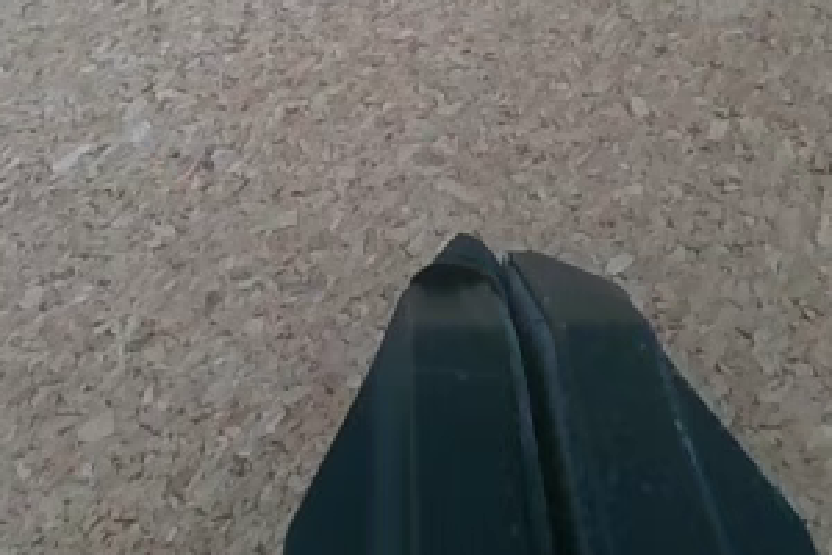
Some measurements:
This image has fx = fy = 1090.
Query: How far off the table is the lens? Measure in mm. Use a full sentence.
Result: The lens's height over the table is 89 mm.
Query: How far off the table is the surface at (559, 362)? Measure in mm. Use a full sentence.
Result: Relative to the table, the height of the surface at (559, 362) is 24 mm.
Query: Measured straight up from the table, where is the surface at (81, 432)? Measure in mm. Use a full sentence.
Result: Measured up from the table, the surface at (81, 432) is at 0 mm.
